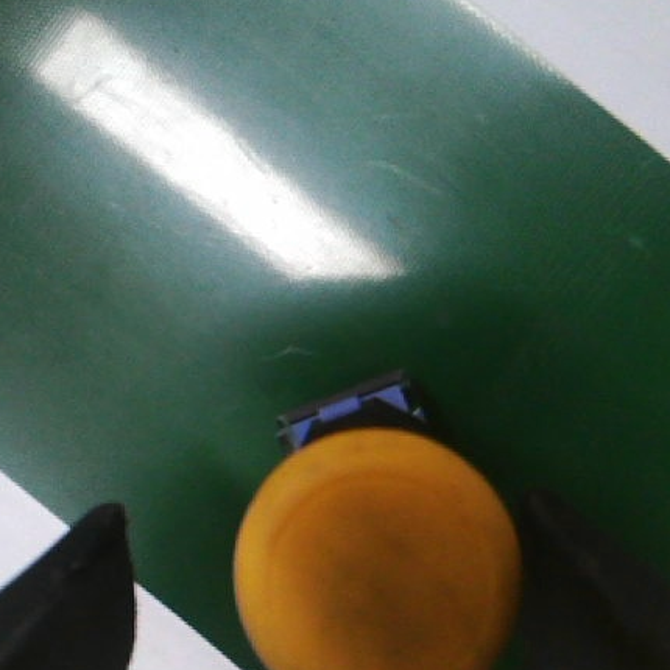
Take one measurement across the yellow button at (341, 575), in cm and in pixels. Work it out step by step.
Real span: about 3.9 cm
Edge pixels: (234, 575), (519, 575)
Span in the image = 519 - 234 = 285 px
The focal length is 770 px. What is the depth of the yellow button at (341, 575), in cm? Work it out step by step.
Depth = focal length * real span / span in the image = 770 * 3.9 / 285 = 10.5 cm
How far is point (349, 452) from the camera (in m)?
0.106
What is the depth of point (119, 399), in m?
0.176
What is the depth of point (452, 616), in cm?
10.1
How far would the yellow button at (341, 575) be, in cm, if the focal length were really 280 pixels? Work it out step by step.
Depth = focal length * real span / span in the image = 280 * 3.9 / 285 = 3.8 cm
